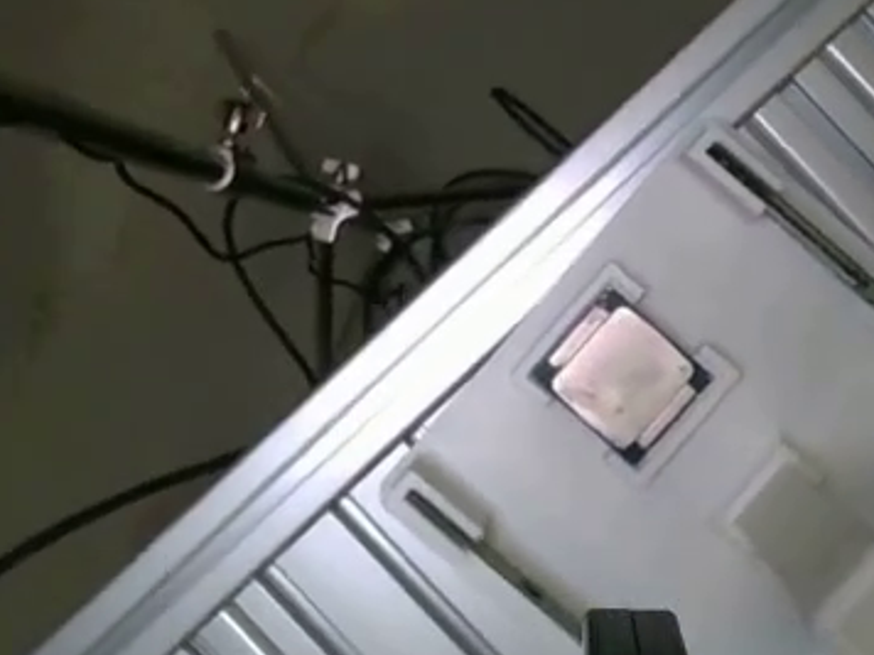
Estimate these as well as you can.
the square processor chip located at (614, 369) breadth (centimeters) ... 5
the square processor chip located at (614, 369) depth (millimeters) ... 357
